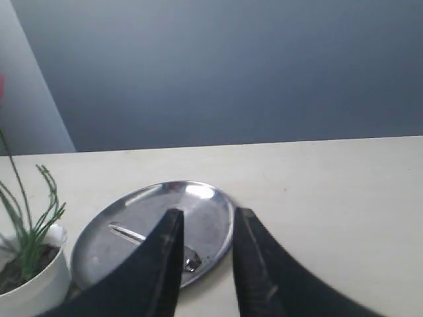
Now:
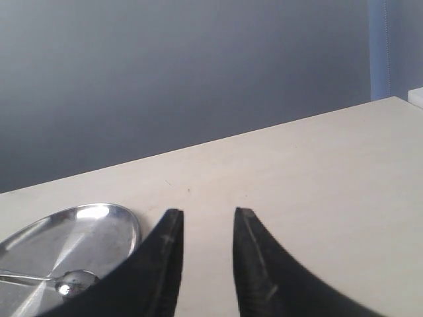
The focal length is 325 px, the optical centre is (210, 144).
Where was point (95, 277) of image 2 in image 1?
[195, 254]
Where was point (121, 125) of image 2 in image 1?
[224, 104]
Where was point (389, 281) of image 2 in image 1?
out of view
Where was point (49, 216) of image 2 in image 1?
[161, 184]
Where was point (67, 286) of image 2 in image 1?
hidden
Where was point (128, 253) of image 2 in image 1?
[224, 239]
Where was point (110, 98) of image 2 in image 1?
[218, 77]
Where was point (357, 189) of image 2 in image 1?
out of view
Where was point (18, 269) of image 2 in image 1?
[132, 225]
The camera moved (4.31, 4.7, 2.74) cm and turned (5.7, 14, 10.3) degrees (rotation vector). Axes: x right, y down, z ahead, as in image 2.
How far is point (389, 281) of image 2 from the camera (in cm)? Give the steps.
Match in image 1: out of view, so can't triangulate
Estimated depth ≈ 31.4 cm
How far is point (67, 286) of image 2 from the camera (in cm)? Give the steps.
Match in image 1: hidden, so can't triangulate
Estimated depth ≈ 40.5 cm
